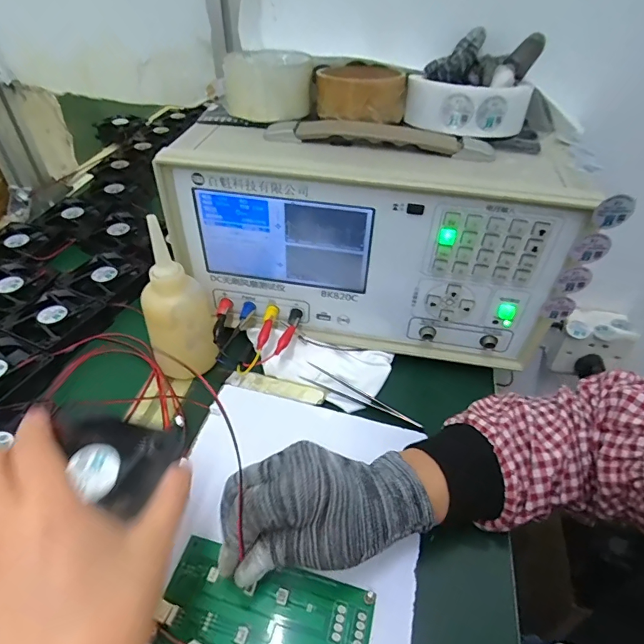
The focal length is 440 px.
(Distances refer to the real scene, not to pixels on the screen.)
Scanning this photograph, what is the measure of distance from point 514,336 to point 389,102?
0.799ft

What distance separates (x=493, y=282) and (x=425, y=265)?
6.0 cm

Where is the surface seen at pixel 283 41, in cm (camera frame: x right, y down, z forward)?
(-4.8, -35.2, 54.8)

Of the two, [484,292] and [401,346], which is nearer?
[484,292]

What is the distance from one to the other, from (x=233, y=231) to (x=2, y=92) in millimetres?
424

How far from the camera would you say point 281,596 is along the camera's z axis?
285mm

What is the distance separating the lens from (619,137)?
38.2cm

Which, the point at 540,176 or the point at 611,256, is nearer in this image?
the point at 540,176

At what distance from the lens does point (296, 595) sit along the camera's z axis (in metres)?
0.29

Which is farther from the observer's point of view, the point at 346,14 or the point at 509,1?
the point at 346,14

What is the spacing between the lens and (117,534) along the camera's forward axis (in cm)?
20.8

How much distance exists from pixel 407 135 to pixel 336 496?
0.29m

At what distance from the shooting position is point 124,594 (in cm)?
19.3

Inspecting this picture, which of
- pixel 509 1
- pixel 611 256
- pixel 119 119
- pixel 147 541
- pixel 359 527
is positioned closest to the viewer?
pixel 147 541

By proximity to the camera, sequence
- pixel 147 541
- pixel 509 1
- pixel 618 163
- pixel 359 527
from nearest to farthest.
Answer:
pixel 147 541
pixel 359 527
pixel 509 1
pixel 618 163

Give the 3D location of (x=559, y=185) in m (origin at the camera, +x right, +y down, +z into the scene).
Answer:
(0.178, -0.103, 0.328)

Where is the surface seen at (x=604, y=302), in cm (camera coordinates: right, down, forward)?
(39.1, -2.7, 60.3)

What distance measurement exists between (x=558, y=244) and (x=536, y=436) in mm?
152

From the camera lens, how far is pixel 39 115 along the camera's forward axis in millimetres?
659

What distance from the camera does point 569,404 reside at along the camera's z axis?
35.0 centimetres

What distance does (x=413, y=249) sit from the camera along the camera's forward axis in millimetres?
509

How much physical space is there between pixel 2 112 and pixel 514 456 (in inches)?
28.02

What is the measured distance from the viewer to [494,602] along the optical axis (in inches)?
12.68
